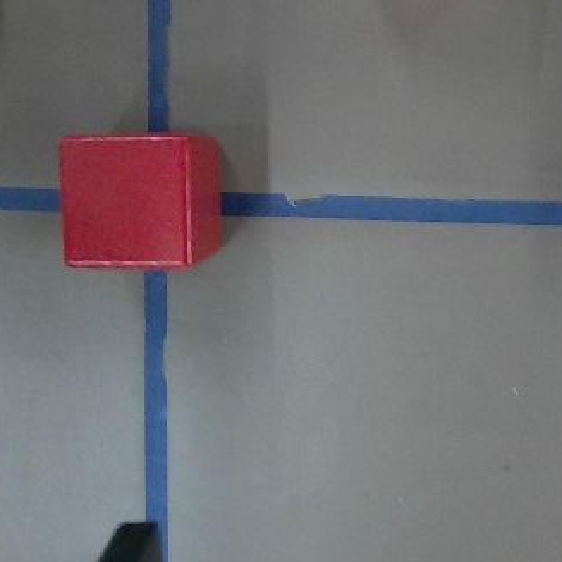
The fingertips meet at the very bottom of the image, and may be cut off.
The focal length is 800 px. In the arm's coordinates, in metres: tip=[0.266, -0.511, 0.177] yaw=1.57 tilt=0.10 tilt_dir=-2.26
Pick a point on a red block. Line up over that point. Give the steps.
Red block: at (140, 191)
Going straight down, the gripper lands at: (402, 361)
Error right in the image ≈ -0.093 m
Error up in the image ≈ 0.074 m
Image right, in the arm's axes = (cos(yaw), sin(yaw)) = (cos(1.57), sin(1.57)) = (0.001, 1.000)
Image up, in the arm's axes = (-sin(yaw), cos(yaw)) = (-1.000, 0.001)
Move = error right × image right + error up × image up = -0.093 × (0.001, 1.000) + 0.074 × (-1.000, 0.001) = (-0.074, -0.093) m
Target = tip + move = (0.266, -0.511) + (-0.074, -0.093) = (0.192, -0.604) m
Length of the move = √((-0.074)² + (-0.093)²) = 0.119 m
Lined up already (within 0.02 m)? 0.119 ≥ 0.02, so no
